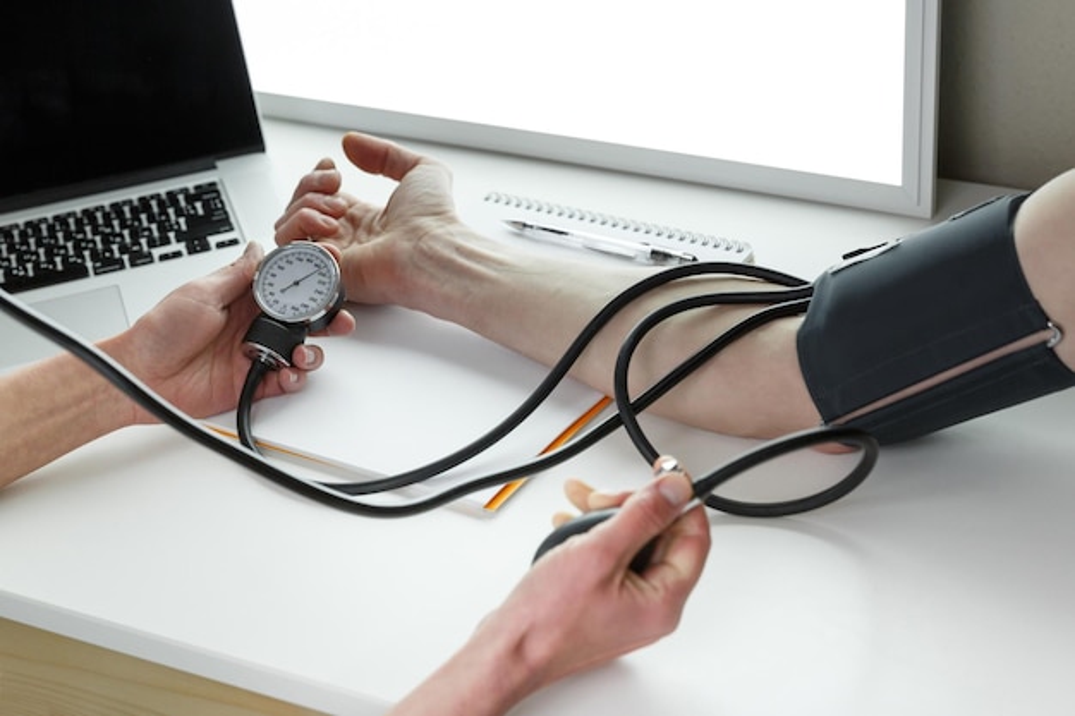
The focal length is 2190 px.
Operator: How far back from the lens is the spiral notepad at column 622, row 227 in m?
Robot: 1.49
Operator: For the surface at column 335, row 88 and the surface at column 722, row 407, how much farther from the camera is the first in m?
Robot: 0.44
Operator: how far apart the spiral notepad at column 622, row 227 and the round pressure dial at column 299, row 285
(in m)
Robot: 0.24
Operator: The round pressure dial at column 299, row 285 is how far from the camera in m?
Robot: 1.38
